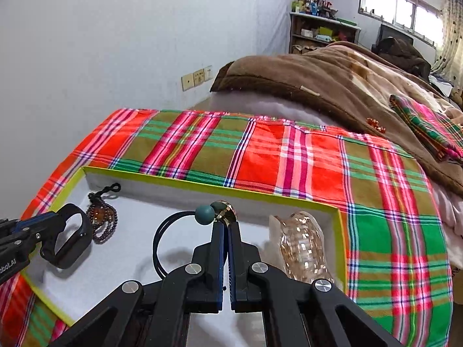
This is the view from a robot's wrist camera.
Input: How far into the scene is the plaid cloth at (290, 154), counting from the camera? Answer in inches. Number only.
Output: 9
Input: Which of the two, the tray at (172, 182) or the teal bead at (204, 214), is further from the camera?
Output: tray
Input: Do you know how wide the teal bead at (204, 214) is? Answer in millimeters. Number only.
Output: 13
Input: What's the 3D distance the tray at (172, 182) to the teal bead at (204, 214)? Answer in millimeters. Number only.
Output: 68
